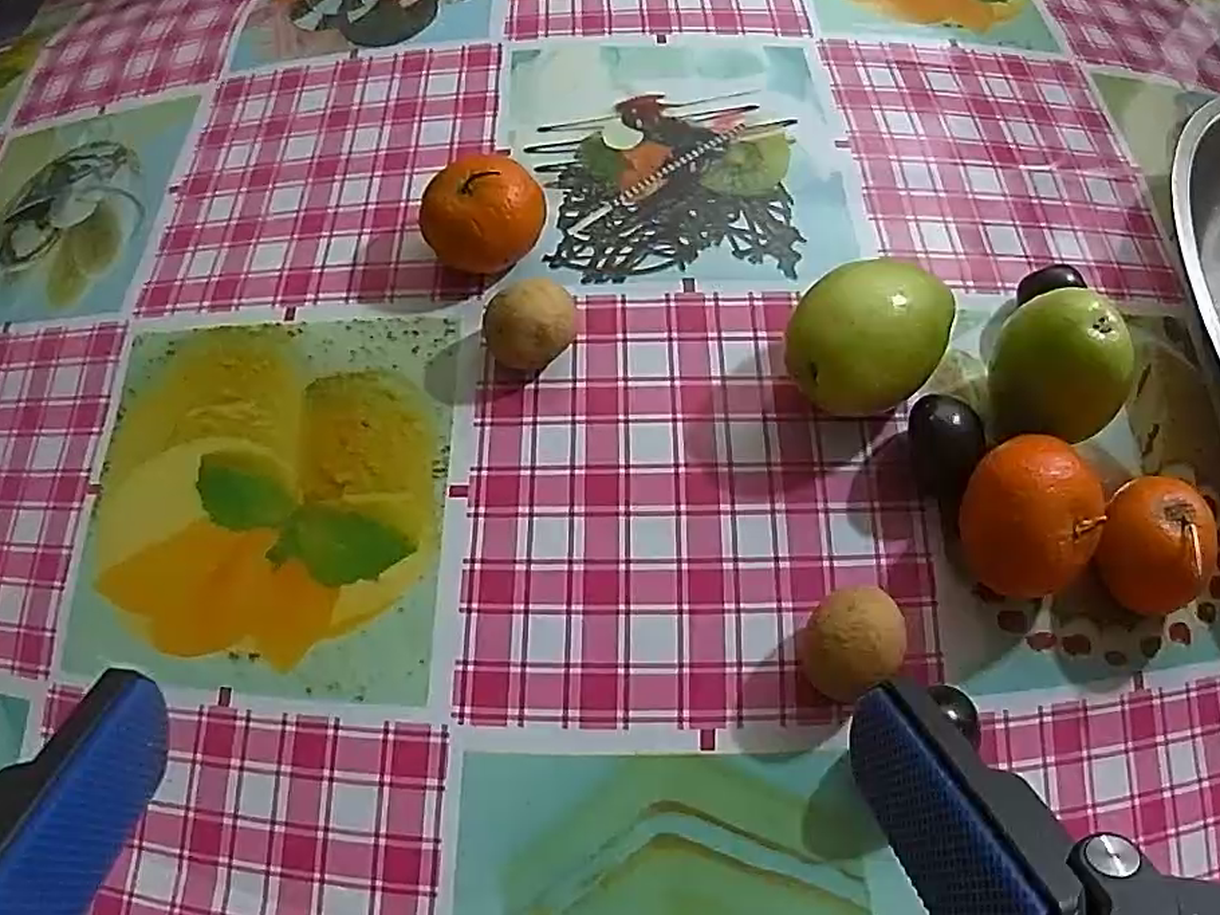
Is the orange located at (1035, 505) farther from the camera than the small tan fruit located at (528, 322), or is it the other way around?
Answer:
the small tan fruit
